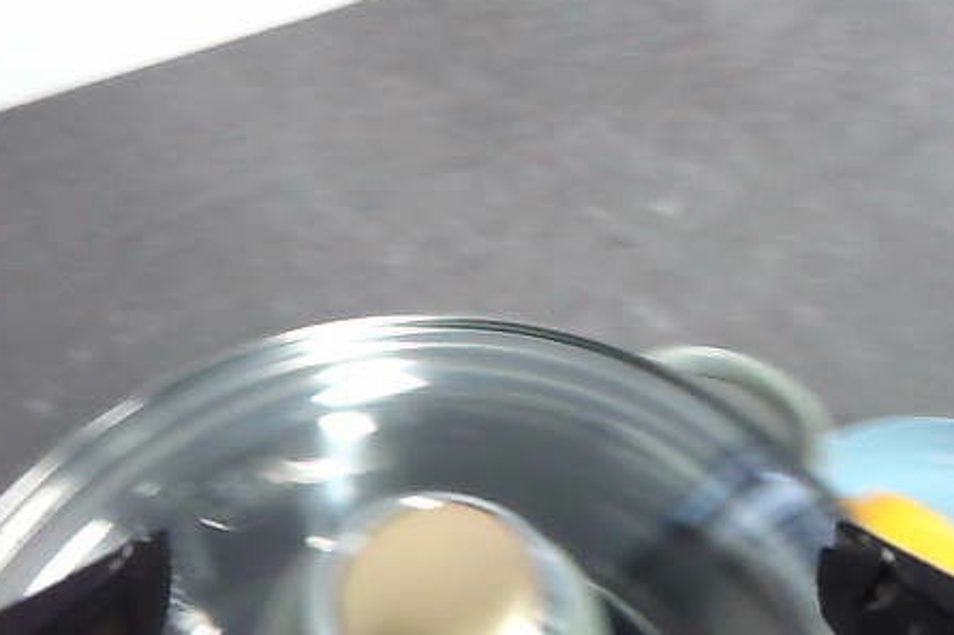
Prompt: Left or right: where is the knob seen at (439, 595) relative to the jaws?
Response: left

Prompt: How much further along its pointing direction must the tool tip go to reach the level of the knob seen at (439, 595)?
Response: 1.4 in

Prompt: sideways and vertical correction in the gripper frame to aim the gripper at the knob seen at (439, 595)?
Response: left: 0.4 in / down: 1.2 in

